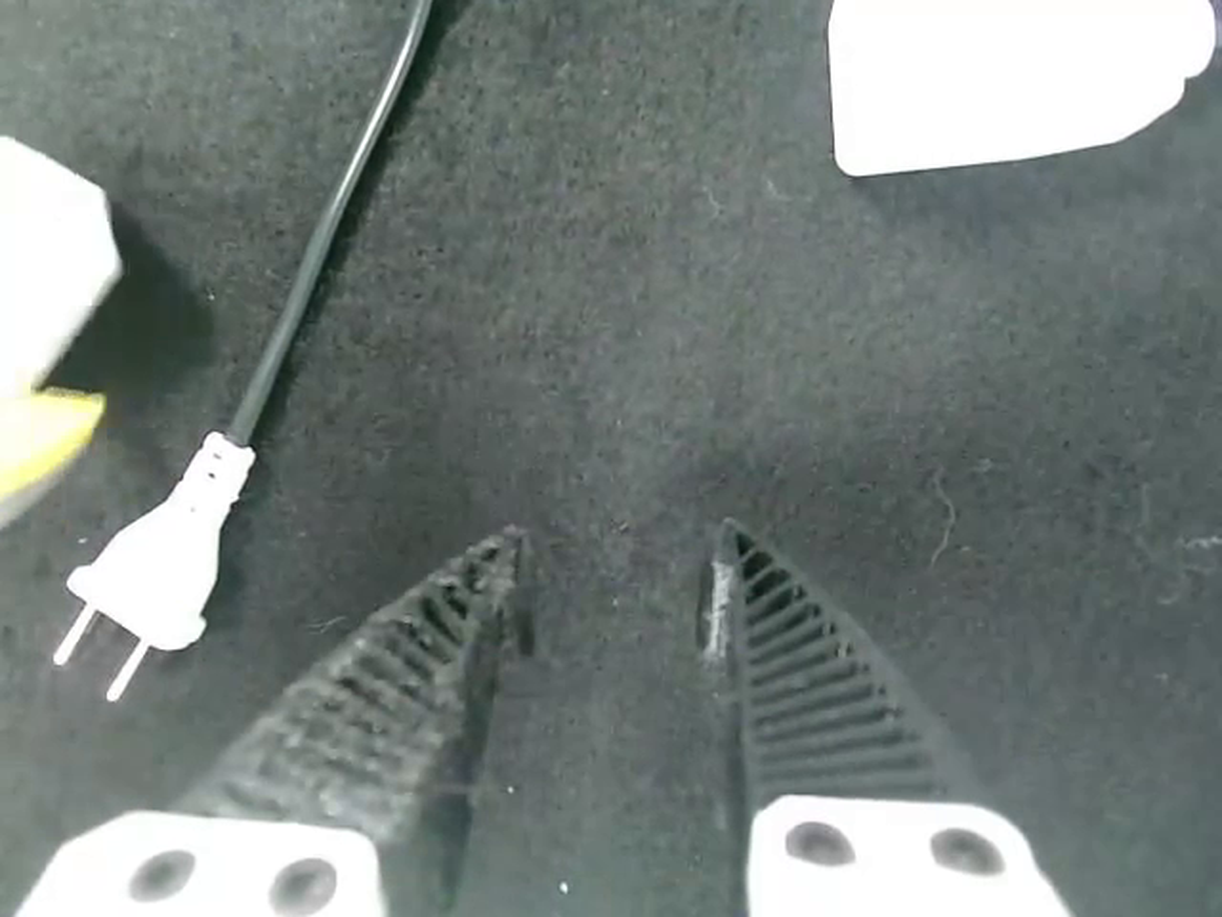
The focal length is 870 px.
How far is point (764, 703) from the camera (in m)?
0.098
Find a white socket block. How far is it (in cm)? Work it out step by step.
Pixel: (993, 79)
Endpoints: (831, 87), (1182, 87)
Span in the image = 1182 − 831 = 351 px
Actual span ≈ 5.7 cm
Distance = focal length × actual span ÷ span in the image = 870 × 5.7 ÷ 351 = 14.1 cm
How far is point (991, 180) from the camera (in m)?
0.147
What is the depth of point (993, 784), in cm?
15.3
